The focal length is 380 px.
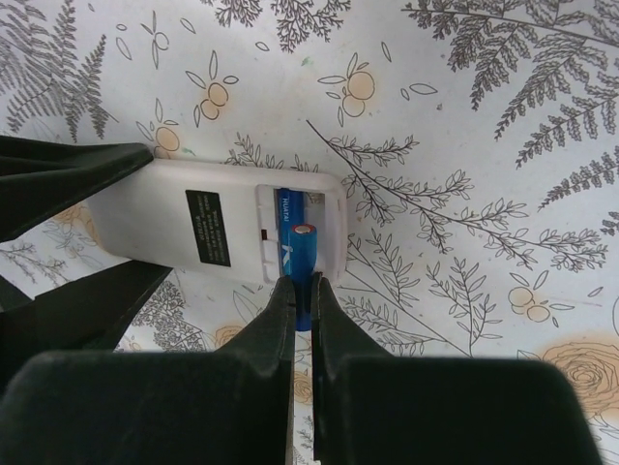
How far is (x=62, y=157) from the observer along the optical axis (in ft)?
0.519

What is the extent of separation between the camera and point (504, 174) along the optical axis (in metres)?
0.135

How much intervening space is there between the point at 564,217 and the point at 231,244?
133mm

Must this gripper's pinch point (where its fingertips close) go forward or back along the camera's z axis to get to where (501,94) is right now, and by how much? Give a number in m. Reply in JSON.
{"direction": "back", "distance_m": 0.025}

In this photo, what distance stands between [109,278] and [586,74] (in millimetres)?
212

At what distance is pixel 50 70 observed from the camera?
18.2cm

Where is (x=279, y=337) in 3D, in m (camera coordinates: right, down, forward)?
(-0.007, 0.023, 0.087)

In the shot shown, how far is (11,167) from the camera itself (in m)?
0.136

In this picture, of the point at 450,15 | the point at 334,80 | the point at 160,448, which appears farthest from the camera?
the point at 334,80

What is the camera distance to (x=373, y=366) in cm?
3.4

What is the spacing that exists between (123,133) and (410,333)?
0.555 ft

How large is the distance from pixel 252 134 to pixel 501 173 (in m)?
0.098

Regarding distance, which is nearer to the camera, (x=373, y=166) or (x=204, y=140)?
(x=373, y=166)

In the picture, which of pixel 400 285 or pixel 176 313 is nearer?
pixel 400 285

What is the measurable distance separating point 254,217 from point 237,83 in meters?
0.055

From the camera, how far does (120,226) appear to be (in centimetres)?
19.6

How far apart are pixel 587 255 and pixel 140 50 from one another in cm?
19.6

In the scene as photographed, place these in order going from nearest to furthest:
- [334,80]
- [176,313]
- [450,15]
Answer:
[450,15] < [334,80] < [176,313]

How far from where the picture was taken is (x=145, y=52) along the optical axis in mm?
161

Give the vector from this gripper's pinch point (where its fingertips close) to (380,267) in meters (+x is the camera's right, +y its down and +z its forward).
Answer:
(0.033, -0.005, 0.020)

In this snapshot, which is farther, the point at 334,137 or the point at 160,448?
the point at 334,137

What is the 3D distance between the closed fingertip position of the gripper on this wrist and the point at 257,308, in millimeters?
68

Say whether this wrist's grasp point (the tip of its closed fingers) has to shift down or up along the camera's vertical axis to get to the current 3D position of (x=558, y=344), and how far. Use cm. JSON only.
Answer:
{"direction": "down", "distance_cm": 2.6}

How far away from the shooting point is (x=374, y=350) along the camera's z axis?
0.262 ft

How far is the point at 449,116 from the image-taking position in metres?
0.132

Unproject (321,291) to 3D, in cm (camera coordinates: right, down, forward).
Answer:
(0.4, 1.8, 12.6)

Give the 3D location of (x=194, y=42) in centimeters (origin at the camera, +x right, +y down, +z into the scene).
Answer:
(-4.6, -7.8, 15.1)
